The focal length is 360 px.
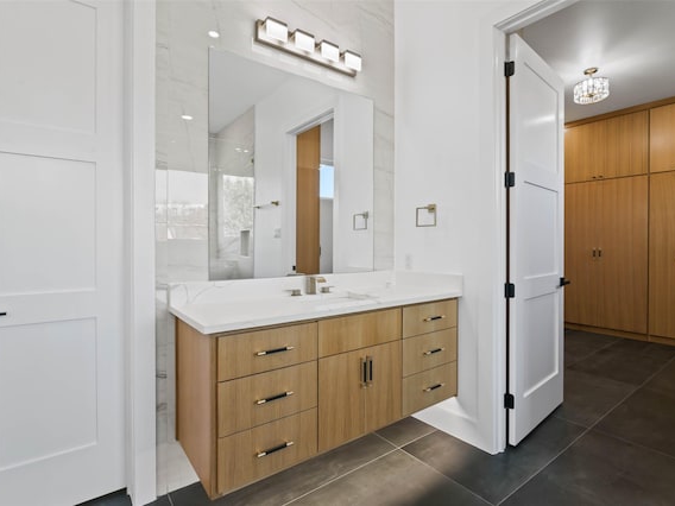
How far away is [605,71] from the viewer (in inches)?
146

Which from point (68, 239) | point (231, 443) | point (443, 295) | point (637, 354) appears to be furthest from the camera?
point (637, 354)

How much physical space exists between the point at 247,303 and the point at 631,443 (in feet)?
8.06

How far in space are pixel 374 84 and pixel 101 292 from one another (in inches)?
86.3

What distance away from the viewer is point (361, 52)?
2.57m

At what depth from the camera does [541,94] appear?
245cm

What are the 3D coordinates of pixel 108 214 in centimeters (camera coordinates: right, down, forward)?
(-113, -19, 176)

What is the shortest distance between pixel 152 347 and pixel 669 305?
5.44 m

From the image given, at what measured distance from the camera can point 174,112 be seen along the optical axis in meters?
1.79

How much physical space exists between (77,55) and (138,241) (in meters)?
0.92

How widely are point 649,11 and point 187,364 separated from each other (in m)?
3.93

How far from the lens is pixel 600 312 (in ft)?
16.0

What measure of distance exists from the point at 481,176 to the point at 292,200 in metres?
1.16

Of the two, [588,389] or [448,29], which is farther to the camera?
[588,389]

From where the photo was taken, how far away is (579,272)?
200 inches

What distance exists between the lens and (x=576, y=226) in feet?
16.6

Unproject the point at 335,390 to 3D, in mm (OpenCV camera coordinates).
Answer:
(-10, 634, 1683)

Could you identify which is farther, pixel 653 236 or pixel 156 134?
pixel 653 236

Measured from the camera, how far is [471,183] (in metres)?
2.27

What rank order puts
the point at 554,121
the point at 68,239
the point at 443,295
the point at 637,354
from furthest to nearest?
the point at 637,354, the point at 554,121, the point at 443,295, the point at 68,239

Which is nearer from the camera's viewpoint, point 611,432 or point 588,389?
point 611,432

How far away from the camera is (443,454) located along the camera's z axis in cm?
215

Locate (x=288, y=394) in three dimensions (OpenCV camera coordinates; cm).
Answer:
(-21, 59, 152)
